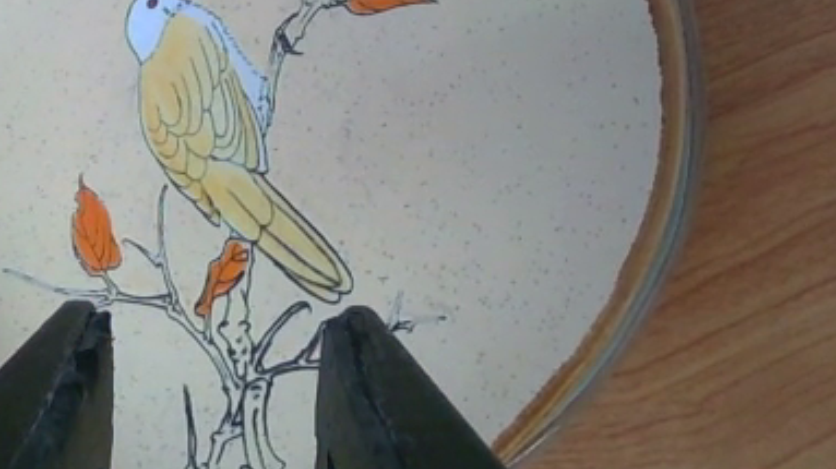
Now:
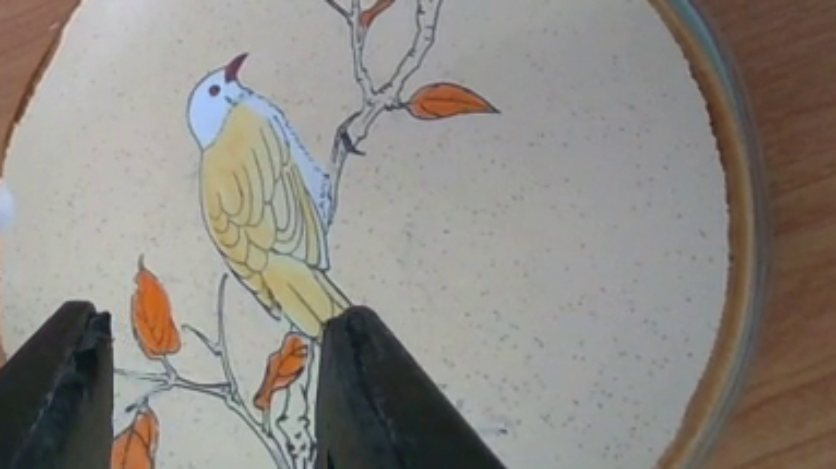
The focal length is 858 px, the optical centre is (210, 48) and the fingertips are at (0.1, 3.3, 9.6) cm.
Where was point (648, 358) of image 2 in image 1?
[584, 230]
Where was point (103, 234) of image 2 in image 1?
[43, 155]
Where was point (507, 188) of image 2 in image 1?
[445, 77]
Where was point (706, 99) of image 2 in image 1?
out of view
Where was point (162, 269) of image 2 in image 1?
[102, 185]
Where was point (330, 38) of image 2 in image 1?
out of view
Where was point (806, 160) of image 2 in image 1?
[745, 41]
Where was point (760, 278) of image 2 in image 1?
[693, 138]
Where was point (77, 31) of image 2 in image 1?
out of view
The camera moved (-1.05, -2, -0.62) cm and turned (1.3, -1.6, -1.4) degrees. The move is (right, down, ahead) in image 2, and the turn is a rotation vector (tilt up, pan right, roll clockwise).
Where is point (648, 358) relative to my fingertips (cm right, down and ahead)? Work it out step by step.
Match in image 1: (584, 230)
Lens distortion: small
With the camera's turn undone = (584, 230) rotated by (-1.3, 1.6, 1.4) degrees = (610, 262)
Parallax in y = 262 − 358 = -96 px
Pixels from centre = 262 − 48 = 214 px
Depth = (focal length × move down − pixels from centre × move ahead) ÷ parallax = (858 × (-2) − 214 × (-0.62)) ÷ (-96) = (-1716 − (-132.68)) ÷ (-96) = -1583.32 ÷ (-96) = 16.5 cm
Right of the camera ≈ 8.5 cm
Down from the camera ≈ 6.1 cm
From the fingertips = (right, down, depth) − fingertips = (8.5, 6.1, 16.5) − (0.1, 3.3, 9.6) = (8.4, 2.8, 6.9) cm
If I closed now, would that point be between the fingertips? no
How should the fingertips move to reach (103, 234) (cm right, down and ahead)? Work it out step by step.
Match in image 1: (43, 155)
Lens distortion: small
With the camera's turn undone = (43, 155) rotated by (-1.3, 1.6, 1.4) degrees = (64, 170)
Parallax in y = 170 − 234 = -64 px
Pixels from centre = 170 − 48 = 122 px
Depth = (focal length × move down − pixels from centre × move ahead) ÷ parallax = (858 × (-2) − 122 × (-0.62)) ÷ (-64) = (-1716 − (-75.64)) ÷ (-64) = -1640.36 ÷ (-64) = 25.6 cm
Right of the camera = (x − centre x) × depth ÷ focal length = (103 − 210) × 25.6 ÷ 858 = -3.2 cm
Down from the camera = (y − centre y) × depth ÷ focal length = (234 − 48) × 25.6 ÷ 858 = 5.5 cm
From the fingertips = (right, down, depth) − fingertips = (-3.2, 5.5, 25.6) − (0.1, 3.3, 9.6) = (-3.3, 2.2, 16.0) cm
If I closed now, would that point be between the fingertips? no
